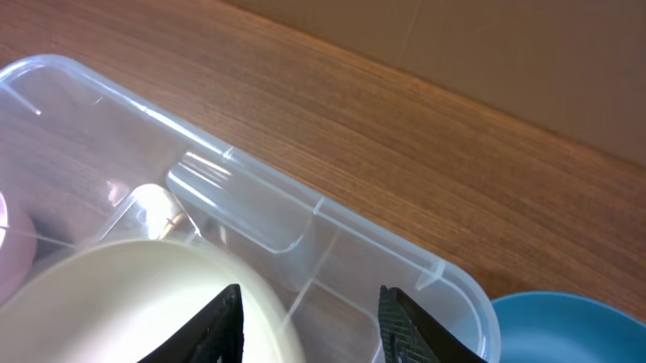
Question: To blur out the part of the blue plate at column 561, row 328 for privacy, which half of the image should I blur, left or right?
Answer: right

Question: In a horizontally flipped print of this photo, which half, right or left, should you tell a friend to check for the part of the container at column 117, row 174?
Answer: right

